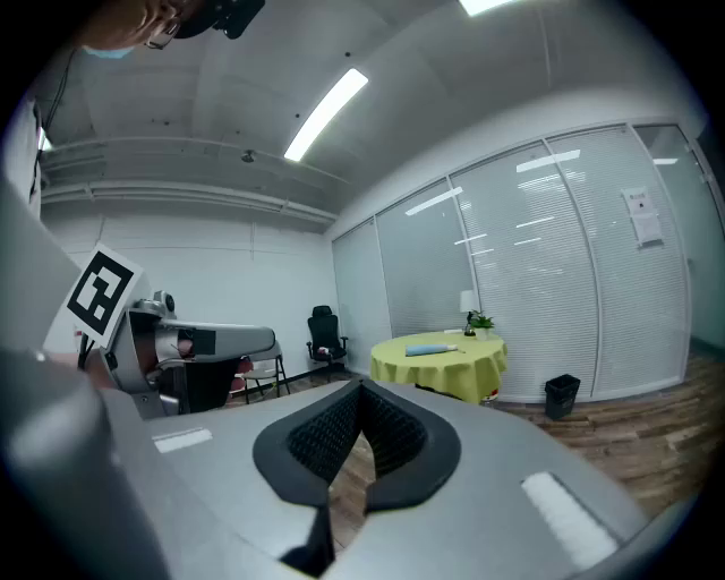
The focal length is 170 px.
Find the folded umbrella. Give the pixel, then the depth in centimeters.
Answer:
(431, 349), 101.0 centimeters

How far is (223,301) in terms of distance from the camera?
80.56 inches

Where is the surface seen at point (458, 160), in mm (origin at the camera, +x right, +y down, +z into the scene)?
(1057, -1457, 1472)

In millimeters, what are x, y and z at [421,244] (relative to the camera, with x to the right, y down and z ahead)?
(686, -552, 1880)

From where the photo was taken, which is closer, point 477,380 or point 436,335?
point 477,380

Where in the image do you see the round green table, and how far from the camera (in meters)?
(455, 375), 0.772 meters

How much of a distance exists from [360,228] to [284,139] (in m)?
1.77

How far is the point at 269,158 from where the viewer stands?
2.04 m

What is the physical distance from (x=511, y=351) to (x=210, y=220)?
4148 mm

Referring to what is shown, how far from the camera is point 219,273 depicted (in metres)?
2.06

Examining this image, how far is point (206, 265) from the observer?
1.95 m

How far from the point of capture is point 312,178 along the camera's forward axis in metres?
2.61

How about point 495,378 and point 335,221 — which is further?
point 335,221

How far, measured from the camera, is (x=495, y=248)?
4.342 feet

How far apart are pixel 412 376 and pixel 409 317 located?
1.21 metres

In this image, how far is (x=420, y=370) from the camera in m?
0.84

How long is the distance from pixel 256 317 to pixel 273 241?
128.4 centimetres

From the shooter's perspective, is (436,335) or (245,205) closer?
(436,335)

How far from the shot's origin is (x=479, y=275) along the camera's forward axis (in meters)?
1.44
